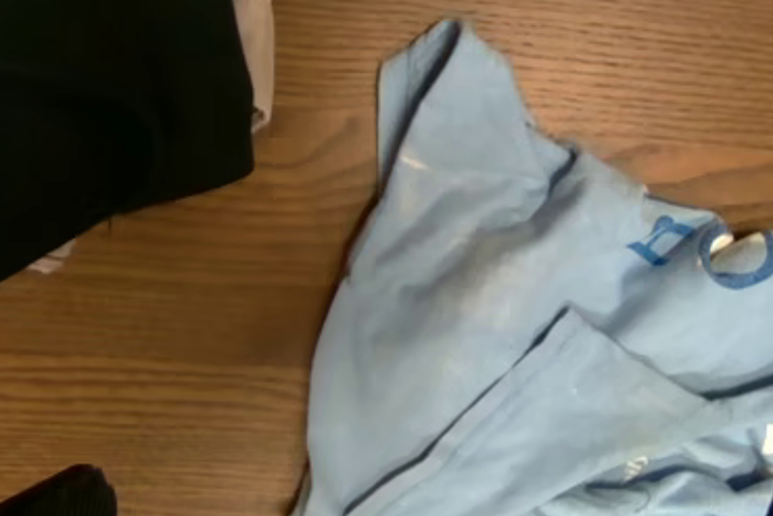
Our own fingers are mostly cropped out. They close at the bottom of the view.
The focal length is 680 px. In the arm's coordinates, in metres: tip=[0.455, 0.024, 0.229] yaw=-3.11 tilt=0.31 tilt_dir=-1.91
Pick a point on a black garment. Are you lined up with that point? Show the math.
Black garment: at (13, 88)
Spot straight below the gripper: (387, 258)
Error right in the image ≈ -0.101 m
Error up in the image ≈ 0.064 m
Image right, in the arm's axes = (cos(yaw), sin(yaw)) = (cos(-3.11), sin(-3.11)) = (-1.000, -0.032)
Image up, in the arm's axes = (-sin(yaw), cos(yaw)) = (0.032, -1.000)
Move = error right × image right + error up × image up = -0.101 × (-1.000, -0.032) + 0.064 × (0.032, -1.000) = (0.103, -0.061) m
New position = tip + move = (0.455, 0.024) + (0.103, -0.061) = (0.558, -0.037) m
Length of the move = √(0.103² + (-0.061)²) = 0.120 m
Lined up (within 0.02 m)? 0.120 ≥ 0.02, so no
